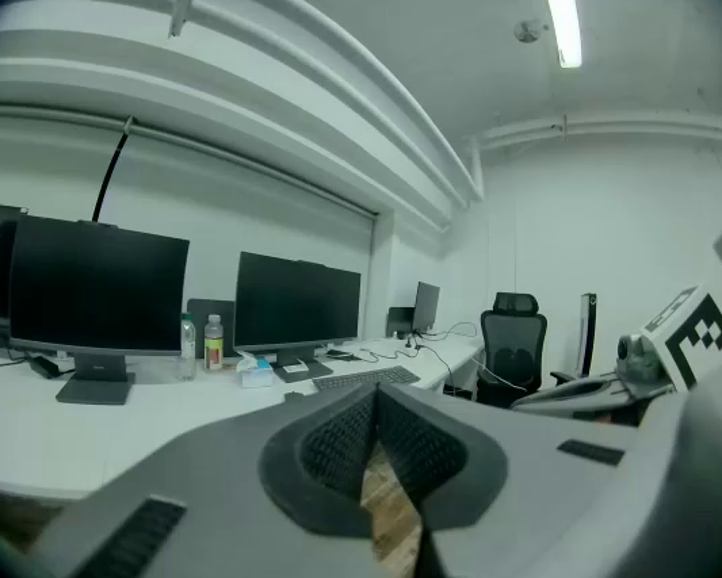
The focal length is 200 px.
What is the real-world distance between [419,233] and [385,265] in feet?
1.990

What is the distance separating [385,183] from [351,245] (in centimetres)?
57.6

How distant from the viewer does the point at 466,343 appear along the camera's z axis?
1.557 m

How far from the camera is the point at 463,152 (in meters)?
1.899

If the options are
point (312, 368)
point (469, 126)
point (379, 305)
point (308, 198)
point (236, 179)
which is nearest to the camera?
point (312, 368)

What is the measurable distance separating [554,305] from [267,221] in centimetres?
247.4

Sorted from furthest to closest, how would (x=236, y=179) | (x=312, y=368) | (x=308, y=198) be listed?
(x=308, y=198)
(x=236, y=179)
(x=312, y=368)

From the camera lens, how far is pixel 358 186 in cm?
128.6

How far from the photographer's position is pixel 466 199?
2.002 metres

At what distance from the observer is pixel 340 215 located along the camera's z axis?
4.774 feet

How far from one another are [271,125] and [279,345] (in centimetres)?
107.3

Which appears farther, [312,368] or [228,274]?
[228,274]

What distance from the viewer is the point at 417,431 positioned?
0.073 metres

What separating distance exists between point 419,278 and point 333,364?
130.2 cm

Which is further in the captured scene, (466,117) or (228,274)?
(466,117)

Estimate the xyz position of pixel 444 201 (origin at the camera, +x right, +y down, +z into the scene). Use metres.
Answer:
(0.920, -0.974, 2.038)

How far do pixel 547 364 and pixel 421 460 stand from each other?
231.5 centimetres

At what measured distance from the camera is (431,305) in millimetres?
1771

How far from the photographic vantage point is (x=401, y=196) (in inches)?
66.67

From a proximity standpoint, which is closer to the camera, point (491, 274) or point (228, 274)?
point (228, 274)

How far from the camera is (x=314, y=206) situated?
4.268 feet

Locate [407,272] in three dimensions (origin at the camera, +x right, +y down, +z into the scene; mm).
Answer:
(401, -142, 1745)

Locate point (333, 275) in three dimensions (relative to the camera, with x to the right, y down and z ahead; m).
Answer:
(-0.115, -0.057, 0.860)
